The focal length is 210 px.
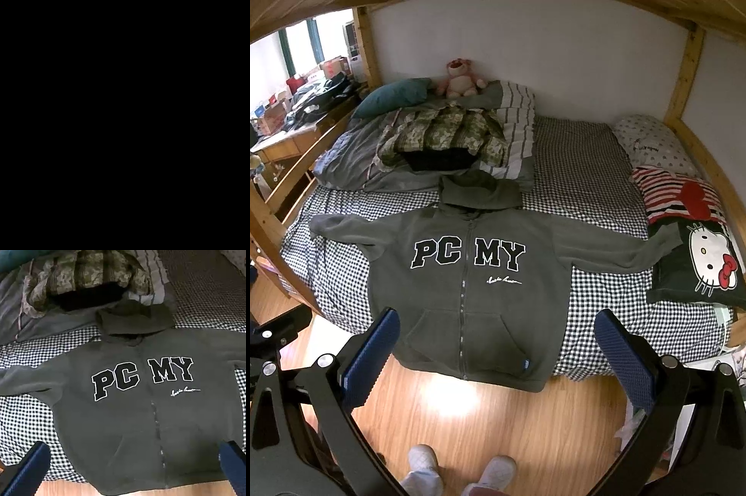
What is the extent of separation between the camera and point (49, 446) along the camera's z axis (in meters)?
0.63

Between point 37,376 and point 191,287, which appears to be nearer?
point 37,376

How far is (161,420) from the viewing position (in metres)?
0.63

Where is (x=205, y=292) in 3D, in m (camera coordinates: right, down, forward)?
(0.413, -0.417, 0.956)

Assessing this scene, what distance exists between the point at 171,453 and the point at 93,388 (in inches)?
13.11

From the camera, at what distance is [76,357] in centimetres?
78.3

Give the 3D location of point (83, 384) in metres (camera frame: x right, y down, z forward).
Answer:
(-0.137, 0.039, 0.716)

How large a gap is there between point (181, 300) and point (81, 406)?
0.66 meters

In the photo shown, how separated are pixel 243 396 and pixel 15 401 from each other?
82.4cm

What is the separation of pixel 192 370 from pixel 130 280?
42.4 cm

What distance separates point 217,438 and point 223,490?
530 millimetres

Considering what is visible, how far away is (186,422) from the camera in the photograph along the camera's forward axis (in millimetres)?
623

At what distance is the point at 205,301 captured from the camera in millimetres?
916

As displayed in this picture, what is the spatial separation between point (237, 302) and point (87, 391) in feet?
2.74

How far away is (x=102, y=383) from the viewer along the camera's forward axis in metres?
0.71

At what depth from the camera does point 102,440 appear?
633mm

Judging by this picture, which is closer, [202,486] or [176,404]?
[176,404]

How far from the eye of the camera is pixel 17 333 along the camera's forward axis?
841mm

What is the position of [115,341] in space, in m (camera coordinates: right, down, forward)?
(-0.027, -0.121, 0.804)

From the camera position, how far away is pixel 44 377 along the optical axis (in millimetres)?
739
